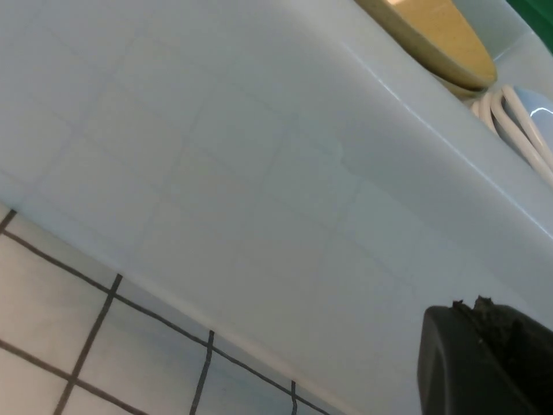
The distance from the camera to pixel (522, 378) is 9 centimetres.
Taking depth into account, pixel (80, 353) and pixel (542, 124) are 25 centimetres apart.
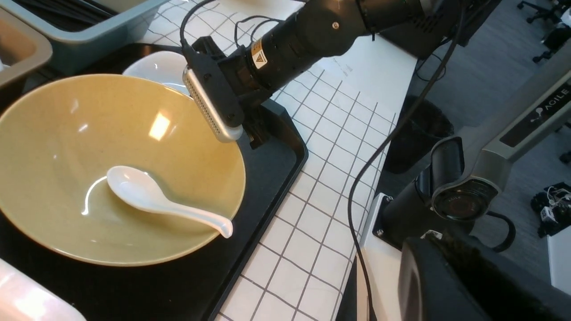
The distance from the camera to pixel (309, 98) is 68 centimetres.
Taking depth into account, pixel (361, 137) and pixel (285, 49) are 32 centimetres apart.
